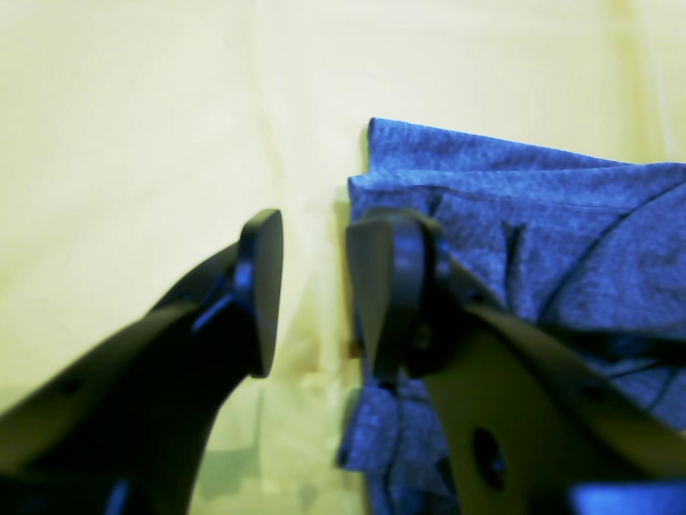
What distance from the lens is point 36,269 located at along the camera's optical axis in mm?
167

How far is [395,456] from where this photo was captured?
0.194 meters

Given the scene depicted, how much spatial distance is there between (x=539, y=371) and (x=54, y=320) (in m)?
0.191

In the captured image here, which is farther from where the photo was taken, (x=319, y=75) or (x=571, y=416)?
(x=319, y=75)

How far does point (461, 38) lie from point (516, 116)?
5.6 cm

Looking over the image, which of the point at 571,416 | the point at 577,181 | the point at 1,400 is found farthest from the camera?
the point at 577,181

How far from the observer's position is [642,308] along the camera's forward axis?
0.256 meters

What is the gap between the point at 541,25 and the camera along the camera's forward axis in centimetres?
24.3

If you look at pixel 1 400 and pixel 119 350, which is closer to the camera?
pixel 119 350

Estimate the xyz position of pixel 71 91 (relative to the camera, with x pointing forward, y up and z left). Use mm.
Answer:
(172, 74, 122)

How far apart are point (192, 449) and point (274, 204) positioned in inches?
5.20

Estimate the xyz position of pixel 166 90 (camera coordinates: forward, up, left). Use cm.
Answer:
(18.3, 7.9, 8.3)

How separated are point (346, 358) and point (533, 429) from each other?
14.7cm

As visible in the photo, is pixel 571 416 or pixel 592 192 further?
pixel 592 192

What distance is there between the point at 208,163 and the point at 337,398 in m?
0.135

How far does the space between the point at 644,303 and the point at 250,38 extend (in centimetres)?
29.1

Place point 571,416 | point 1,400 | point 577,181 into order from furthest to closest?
point 577,181, point 1,400, point 571,416

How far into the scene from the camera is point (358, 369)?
20.6 centimetres

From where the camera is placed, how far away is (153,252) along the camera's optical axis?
18.0 cm

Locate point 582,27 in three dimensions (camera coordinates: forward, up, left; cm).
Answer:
(25.1, 14.9, -15.4)

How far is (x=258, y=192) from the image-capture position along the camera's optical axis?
19.3cm

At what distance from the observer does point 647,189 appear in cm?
26.5

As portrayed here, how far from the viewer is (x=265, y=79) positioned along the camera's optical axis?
0.195 m
